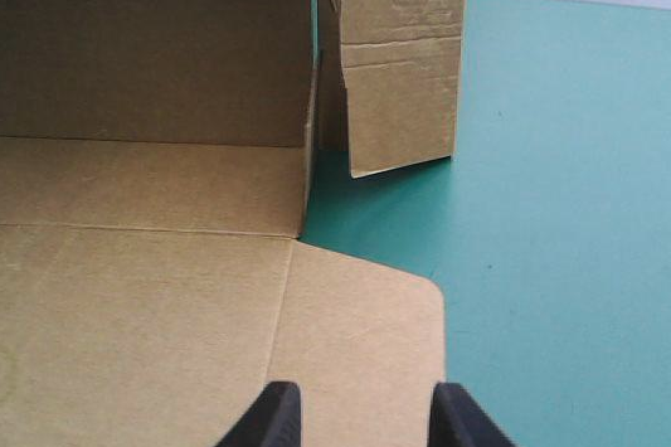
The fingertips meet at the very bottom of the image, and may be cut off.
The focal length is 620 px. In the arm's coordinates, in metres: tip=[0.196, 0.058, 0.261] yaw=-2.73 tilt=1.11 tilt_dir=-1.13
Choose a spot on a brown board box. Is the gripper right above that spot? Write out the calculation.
Brown board box: at (139, 285)
Spot straight below the gripper: below the image
Offset right in the image ≈ -0.144 m
Offset up in the image ≈ 0.185 m
Image right, in the arm's axes = (cos(yaw), sin(yaw)) = (cos(-2.73), sin(-2.73)) = (-0.916, -0.400)
Image up, in the arm's axes = (-sin(yaw), cos(yaw)) = (0.400, -0.916)
Move = offset right × image right + offset up × image up = -0.144 × (-0.916, -0.400) + 0.185 × (0.400, -0.916) = (0.206, -0.112) m
New position = tip + move = (0.196, 0.058) + (0.206, -0.112) = (0.402, -0.054) m
Distance to move = √(0.206² + (-0.112)²) = 0.234 m
Lined up (within 0.02 m)? 0.234 ≥ 0.02, so no
